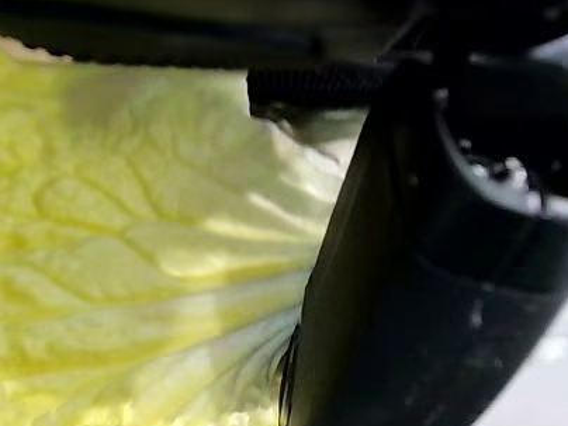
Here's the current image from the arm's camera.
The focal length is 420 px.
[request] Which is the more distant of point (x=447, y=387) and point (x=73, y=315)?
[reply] Point (x=73, y=315) is deeper.
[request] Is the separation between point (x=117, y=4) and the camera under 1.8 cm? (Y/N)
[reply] N
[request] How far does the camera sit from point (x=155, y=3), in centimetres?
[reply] 4.0 cm or so.
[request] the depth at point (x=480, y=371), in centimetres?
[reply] Depth: 6.4 cm.
